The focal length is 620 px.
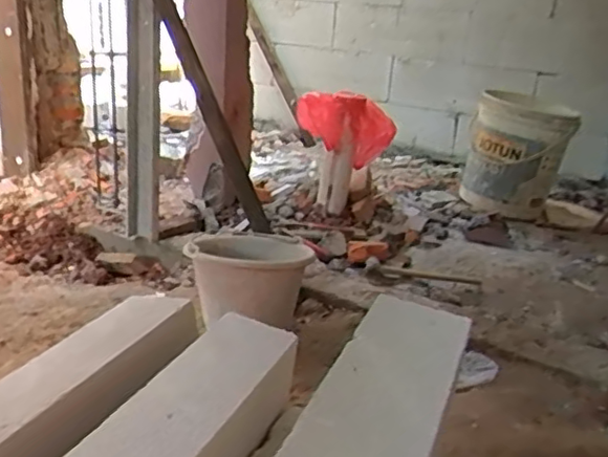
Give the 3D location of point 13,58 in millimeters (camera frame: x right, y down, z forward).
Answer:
(-869, -509, 1856)

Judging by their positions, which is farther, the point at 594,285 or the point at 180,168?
the point at 180,168

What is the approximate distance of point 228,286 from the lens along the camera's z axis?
3.587 ft

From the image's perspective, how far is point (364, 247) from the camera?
152.4 cm

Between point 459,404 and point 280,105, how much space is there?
2.059 m

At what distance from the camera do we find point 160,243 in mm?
1494

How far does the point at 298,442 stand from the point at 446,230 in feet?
4.415

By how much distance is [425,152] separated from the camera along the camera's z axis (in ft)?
8.495

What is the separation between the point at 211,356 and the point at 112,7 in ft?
3.591

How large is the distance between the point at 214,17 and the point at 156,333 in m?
1.007

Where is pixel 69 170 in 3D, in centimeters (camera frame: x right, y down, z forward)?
(-73.5, -18.2, 194.8)

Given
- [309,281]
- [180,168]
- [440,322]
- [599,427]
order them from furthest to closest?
1. [180,168]
2. [309,281]
3. [599,427]
4. [440,322]

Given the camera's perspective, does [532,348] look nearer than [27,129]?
Yes

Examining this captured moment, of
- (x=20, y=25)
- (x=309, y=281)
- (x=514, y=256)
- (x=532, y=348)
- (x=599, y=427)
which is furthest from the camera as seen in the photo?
(x=20, y=25)

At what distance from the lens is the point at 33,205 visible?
71.83 inches

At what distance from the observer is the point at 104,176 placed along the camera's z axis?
1.963 metres

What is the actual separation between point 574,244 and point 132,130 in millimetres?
1217

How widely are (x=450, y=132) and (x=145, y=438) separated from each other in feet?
6.615

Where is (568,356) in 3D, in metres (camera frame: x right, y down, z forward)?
(0.479, 0.232, 1.123)

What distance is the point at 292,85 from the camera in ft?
9.170

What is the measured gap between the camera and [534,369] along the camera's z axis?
108.5 cm

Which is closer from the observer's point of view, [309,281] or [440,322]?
[440,322]

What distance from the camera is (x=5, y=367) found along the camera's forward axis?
1.105m
